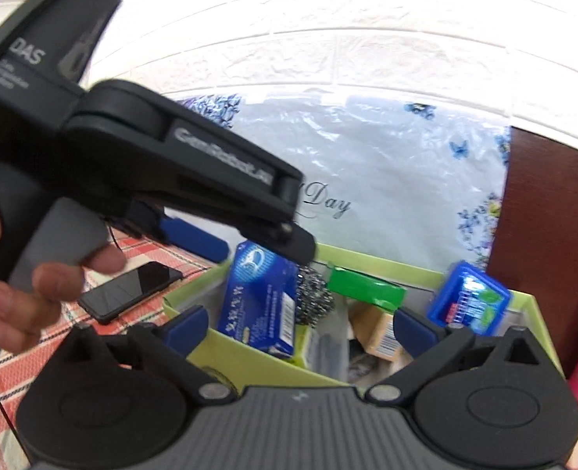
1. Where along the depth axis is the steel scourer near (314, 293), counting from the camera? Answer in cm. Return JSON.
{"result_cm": 25.6}
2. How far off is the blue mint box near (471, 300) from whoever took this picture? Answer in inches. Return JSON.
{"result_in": 8.3}
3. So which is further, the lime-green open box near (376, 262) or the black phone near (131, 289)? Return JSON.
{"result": "black phone"}
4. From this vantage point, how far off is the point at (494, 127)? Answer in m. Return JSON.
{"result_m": 0.251}
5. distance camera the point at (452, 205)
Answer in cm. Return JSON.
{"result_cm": 28.0}
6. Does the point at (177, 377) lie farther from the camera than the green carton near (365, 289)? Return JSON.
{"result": false}
